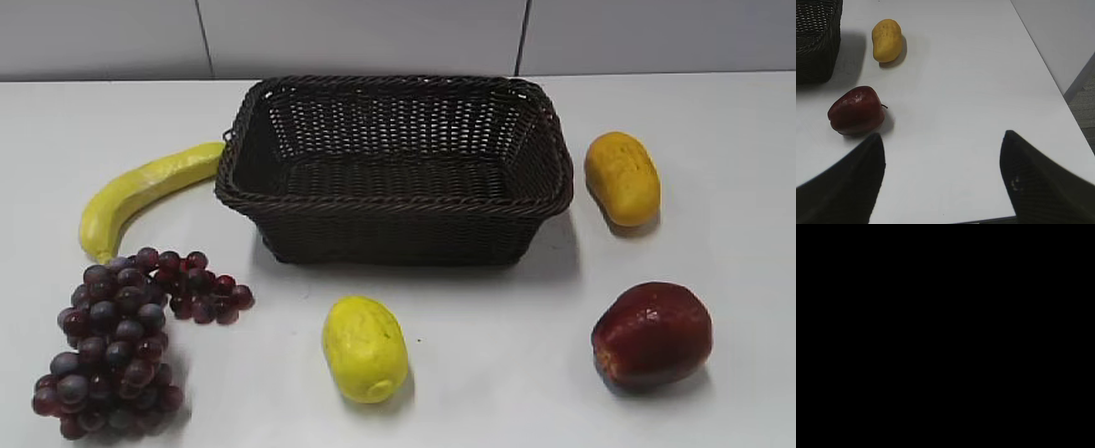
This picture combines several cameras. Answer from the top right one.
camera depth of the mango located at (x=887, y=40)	447 millimetres.
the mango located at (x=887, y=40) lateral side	Left.
